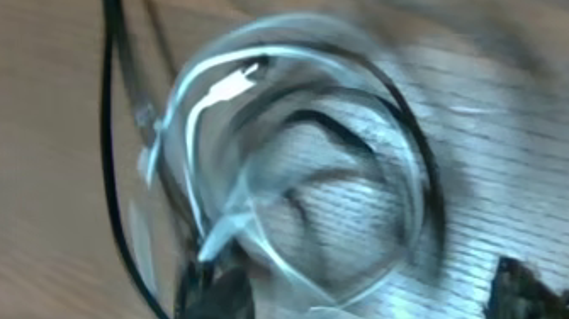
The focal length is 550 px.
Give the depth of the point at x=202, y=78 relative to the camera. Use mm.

219mm

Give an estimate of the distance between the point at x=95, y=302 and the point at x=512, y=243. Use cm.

22cm

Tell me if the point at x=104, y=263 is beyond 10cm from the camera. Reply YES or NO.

YES

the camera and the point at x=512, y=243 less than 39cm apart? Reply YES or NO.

YES

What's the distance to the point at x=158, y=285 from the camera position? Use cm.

28cm

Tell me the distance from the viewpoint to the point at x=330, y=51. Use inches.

7in

